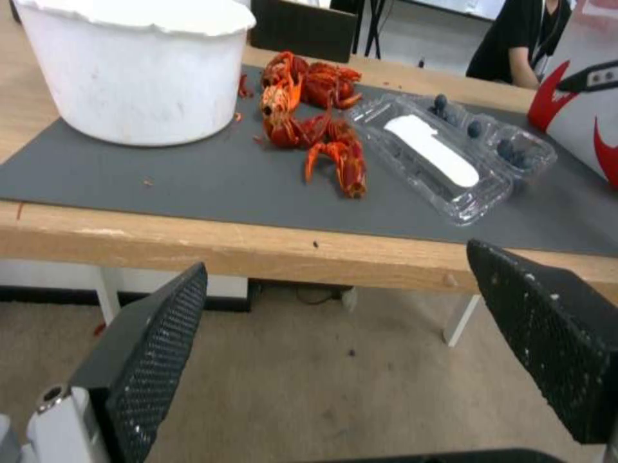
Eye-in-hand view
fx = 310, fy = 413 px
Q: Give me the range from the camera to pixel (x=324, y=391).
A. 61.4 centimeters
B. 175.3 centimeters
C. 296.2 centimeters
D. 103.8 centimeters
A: D
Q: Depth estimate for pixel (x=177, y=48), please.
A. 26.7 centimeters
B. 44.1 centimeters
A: A
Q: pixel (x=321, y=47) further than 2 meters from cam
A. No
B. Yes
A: A
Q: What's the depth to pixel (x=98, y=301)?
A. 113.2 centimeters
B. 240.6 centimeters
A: A
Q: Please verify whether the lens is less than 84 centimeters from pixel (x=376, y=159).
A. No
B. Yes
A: B
